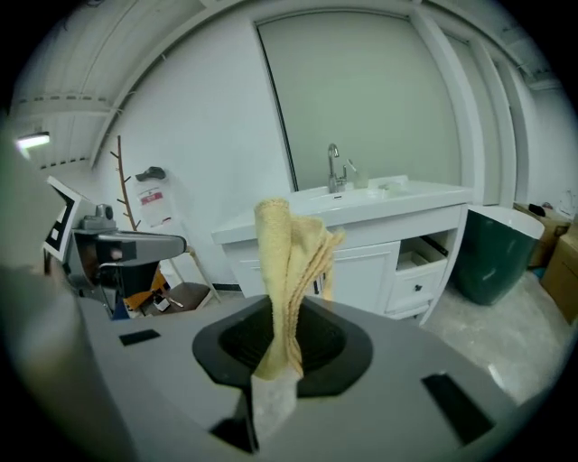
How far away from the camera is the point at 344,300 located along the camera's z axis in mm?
516

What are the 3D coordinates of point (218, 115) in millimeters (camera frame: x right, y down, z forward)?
(-519, -818, 753)

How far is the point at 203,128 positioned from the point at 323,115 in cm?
89.2

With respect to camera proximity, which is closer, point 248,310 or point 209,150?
point 248,310

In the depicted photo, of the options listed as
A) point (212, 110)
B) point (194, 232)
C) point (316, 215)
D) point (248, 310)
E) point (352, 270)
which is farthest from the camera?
point (194, 232)

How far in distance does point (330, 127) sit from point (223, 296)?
1709 mm

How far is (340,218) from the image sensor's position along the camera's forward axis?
0.371 m

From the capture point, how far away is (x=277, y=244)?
3.77 inches

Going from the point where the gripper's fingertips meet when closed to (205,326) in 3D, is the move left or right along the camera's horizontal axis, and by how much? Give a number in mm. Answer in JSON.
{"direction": "left", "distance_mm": 34}

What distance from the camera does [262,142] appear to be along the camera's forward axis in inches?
30.96

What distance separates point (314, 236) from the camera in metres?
0.097

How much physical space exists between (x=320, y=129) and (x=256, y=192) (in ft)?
2.091

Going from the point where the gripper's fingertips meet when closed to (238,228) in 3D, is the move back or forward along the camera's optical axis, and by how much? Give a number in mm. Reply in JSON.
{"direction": "forward", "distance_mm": 309}

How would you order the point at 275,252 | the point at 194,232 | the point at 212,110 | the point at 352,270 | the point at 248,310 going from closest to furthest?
the point at 248,310 < the point at 275,252 < the point at 352,270 < the point at 212,110 < the point at 194,232

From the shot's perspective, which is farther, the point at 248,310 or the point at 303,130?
the point at 303,130

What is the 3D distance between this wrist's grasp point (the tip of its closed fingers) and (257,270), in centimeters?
43.4

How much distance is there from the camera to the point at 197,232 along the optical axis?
1.093 m

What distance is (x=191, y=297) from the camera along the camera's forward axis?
67.0cm

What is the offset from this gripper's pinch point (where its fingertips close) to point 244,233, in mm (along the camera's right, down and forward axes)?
(-137, -38, 313)

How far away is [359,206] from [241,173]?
80.7 centimetres

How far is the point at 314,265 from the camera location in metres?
0.095

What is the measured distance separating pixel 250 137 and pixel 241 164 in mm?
191

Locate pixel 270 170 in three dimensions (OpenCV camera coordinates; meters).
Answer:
(-0.126, -0.376, 0.844)

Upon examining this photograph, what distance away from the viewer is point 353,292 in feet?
1.632

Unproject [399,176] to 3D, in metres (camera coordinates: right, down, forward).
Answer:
(0.717, -0.342, 0.718)

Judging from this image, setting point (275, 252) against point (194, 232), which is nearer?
point (275, 252)

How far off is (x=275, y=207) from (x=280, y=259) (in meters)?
0.037
